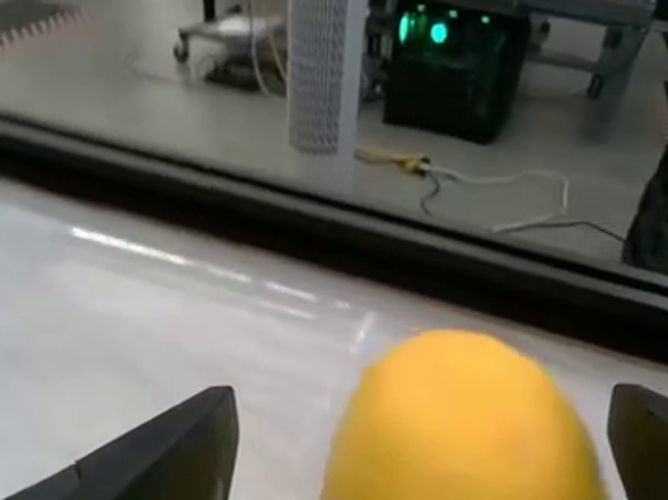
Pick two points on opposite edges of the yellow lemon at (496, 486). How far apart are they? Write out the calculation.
True size ≈ 5.1 cm
Endpoints: (323, 486), (603, 486)
Apparent size = 603 - 323 = 280 px
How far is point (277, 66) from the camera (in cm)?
282.4
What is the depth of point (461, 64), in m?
2.412
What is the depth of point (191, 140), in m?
2.287
